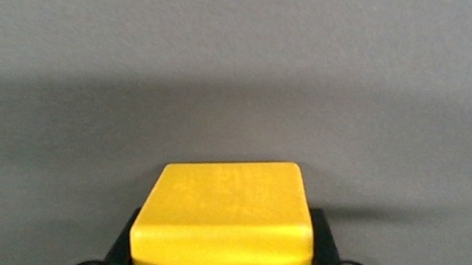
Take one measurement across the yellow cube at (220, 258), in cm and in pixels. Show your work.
Real size ≈ 5.0 cm
Edges: (132, 258), (312, 258)
Size in pixels = 312 - 132 = 180 px
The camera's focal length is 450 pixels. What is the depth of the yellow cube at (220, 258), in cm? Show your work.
Depth = focal length × real size / size in pixels = 450 × 5.0 / 180 = 12.5 cm
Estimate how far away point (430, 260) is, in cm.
17.7
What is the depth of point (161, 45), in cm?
16.2
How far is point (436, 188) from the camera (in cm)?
17.1
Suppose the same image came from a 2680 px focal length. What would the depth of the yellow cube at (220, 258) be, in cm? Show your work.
Depth = focal length × real size / size in pixels = 2680 × 5.0 / 180 = 74.4 cm
